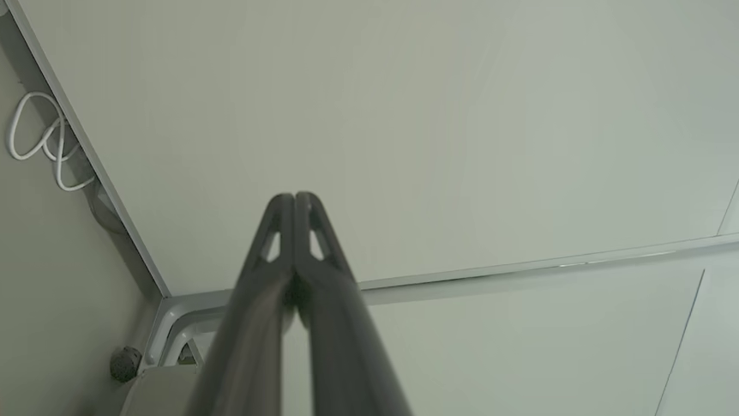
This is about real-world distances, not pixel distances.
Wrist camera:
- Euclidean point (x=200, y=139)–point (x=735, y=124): 948 millimetres.
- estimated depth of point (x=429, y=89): 709 millimetres.
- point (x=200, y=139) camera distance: 720 millimetres.
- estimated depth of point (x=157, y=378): 702 millimetres.
